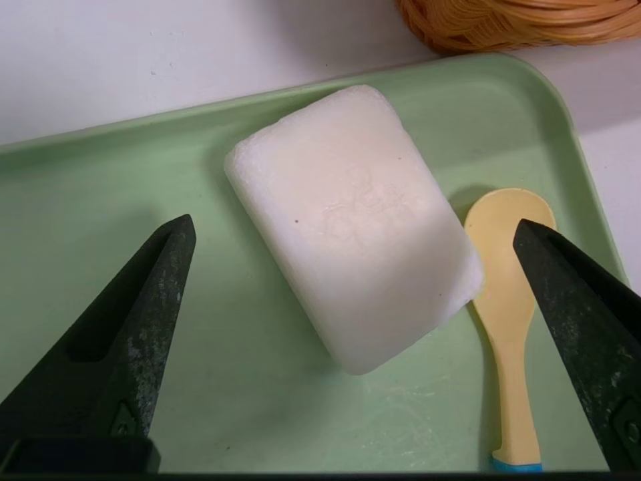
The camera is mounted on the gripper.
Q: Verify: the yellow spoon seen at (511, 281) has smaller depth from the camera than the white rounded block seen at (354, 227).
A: No
